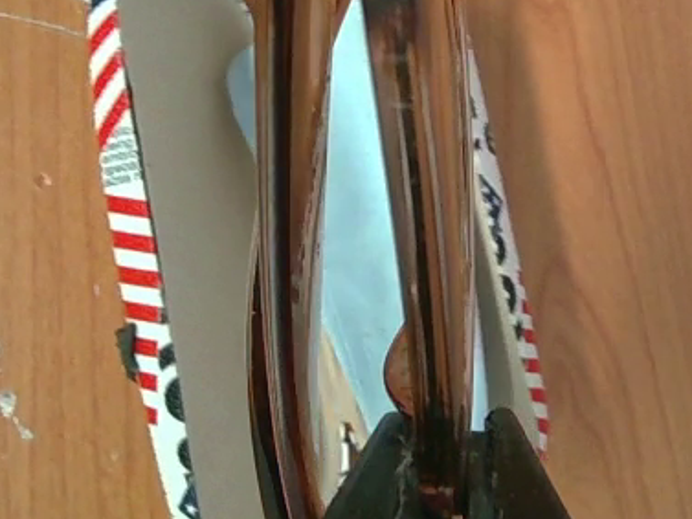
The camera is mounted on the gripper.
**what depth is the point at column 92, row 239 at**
About 8.4 in from the camera.

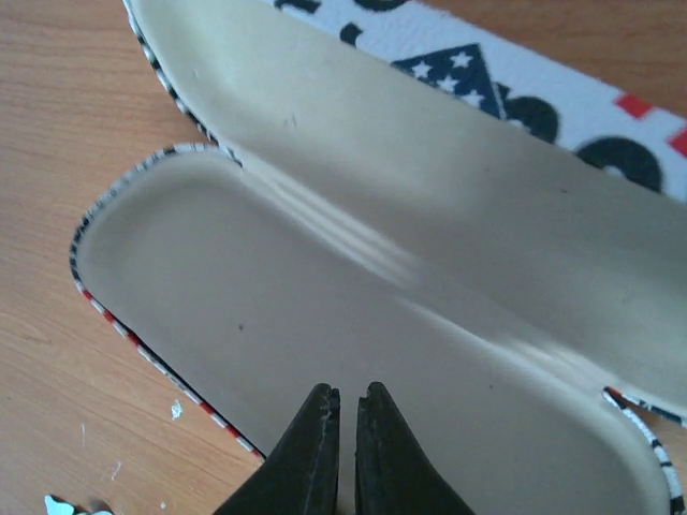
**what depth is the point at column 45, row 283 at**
About 8.6 in from the camera.

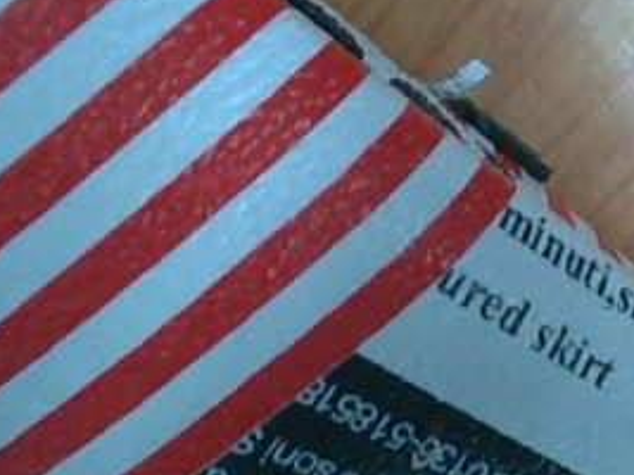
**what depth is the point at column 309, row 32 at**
About 2.9 in from the camera.

